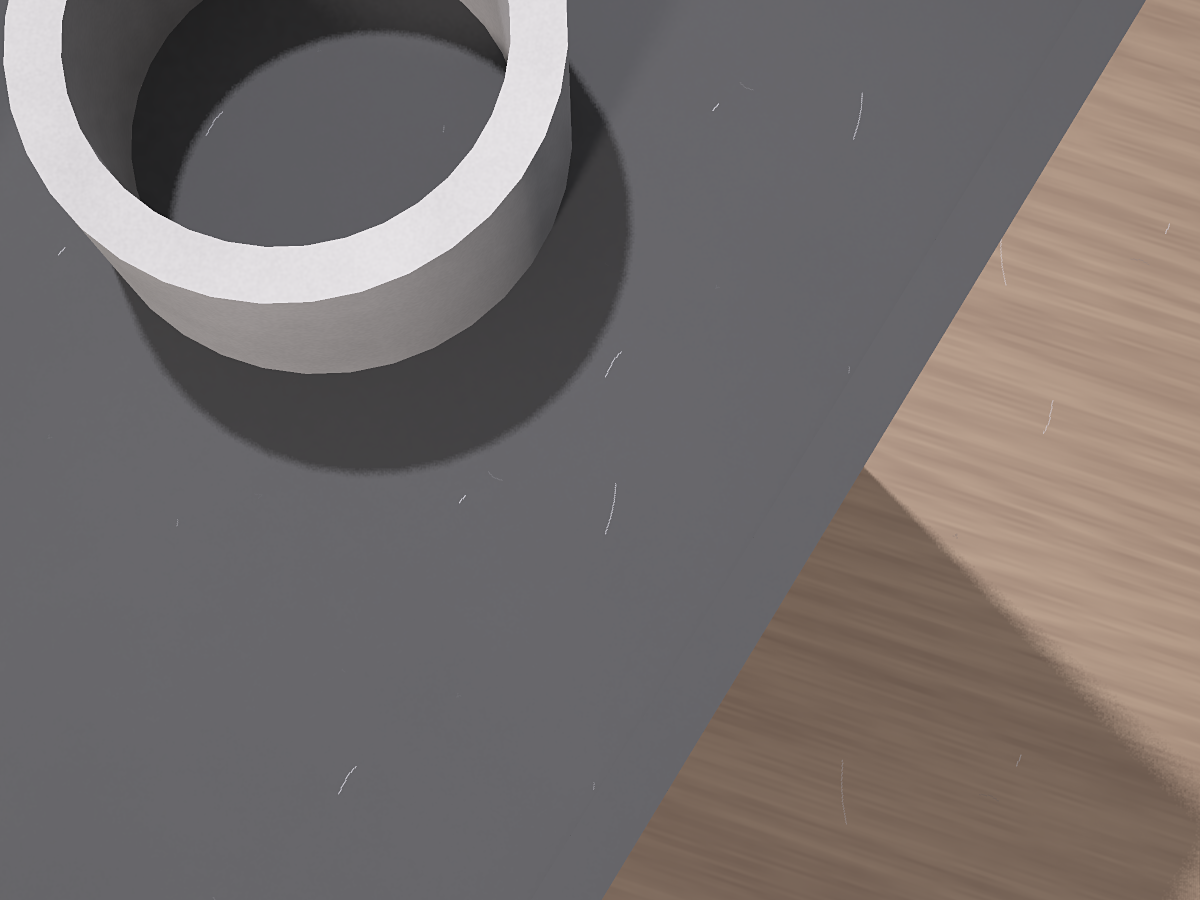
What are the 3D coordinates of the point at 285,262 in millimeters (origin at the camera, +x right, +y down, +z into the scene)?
(-52, -31, 306)

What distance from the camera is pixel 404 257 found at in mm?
306

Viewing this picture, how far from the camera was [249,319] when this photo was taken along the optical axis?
1.037 feet

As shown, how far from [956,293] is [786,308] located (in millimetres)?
33

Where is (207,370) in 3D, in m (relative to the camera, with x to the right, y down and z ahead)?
(-0.074, -0.015, 0.352)

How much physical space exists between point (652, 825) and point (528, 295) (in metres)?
0.586

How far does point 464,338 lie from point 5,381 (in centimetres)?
8.7

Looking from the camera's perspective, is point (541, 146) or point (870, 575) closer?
point (541, 146)

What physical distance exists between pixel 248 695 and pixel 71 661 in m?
0.033

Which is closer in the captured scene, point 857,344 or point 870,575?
point 857,344

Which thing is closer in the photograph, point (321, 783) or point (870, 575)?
point (321, 783)

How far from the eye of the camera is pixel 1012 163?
359 millimetres

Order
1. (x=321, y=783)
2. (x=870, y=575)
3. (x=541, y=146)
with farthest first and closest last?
(x=870, y=575), (x=321, y=783), (x=541, y=146)

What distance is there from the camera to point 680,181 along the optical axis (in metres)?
0.359

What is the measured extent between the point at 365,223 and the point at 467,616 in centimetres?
7.9

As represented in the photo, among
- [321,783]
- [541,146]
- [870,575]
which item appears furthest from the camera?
[870,575]

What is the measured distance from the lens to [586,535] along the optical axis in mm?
345

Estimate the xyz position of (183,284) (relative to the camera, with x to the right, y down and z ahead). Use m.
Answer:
(-0.068, -0.027, 0.305)

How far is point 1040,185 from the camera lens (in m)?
0.965

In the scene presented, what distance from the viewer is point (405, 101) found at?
362 mm

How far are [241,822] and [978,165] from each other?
18.6cm

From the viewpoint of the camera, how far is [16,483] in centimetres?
34.7

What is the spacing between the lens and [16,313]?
0.354 metres
